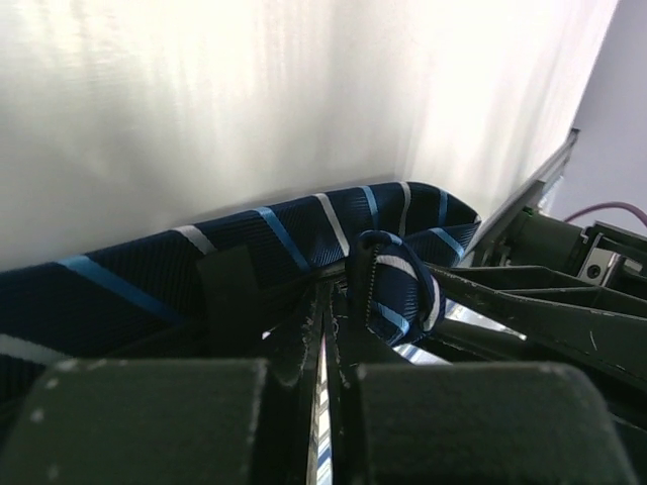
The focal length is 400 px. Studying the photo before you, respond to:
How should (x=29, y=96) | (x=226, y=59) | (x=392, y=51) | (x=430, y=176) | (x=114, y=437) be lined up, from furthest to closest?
1. (x=430, y=176)
2. (x=392, y=51)
3. (x=226, y=59)
4. (x=29, y=96)
5. (x=114, y=437)

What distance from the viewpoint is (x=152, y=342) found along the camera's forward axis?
9.2cm

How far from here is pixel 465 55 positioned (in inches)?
7.19

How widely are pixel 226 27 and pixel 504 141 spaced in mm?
266

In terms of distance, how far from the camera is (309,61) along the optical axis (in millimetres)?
106

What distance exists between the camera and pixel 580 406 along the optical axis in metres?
0.031

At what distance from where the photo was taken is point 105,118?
0.071 meters

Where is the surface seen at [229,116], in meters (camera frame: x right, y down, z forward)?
(-0.022, -0.029, 0.092)

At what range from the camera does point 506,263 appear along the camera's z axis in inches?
15.57

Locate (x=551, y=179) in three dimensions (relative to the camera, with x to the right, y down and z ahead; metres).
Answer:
(0.325, -0.088, 0.560)

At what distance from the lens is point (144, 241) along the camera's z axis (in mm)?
85

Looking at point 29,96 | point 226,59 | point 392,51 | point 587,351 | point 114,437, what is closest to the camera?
point 114,437

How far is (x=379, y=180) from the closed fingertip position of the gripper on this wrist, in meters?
0.051

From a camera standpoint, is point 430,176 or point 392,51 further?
point 430,176

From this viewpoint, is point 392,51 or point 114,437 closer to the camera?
point 114,437

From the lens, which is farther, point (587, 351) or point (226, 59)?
point (587, 351)

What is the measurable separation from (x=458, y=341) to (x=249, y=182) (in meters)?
0.087

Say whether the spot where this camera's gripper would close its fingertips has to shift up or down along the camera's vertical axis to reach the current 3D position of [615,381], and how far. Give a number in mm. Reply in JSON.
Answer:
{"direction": "down", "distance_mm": 22}

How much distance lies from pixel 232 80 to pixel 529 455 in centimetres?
8.7

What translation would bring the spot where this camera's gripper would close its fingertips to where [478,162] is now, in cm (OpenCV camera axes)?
(10.5, -7.0, 11.2)

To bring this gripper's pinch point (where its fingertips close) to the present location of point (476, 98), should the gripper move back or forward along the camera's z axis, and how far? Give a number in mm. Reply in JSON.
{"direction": "forward", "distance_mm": 66}

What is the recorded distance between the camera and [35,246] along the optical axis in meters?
0.070

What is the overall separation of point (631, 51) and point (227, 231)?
670mm

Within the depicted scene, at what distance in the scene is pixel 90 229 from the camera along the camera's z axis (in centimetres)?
7.6

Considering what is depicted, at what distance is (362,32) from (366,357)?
94 millimetres

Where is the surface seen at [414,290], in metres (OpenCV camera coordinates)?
(0.027, 0.015, 0.117)
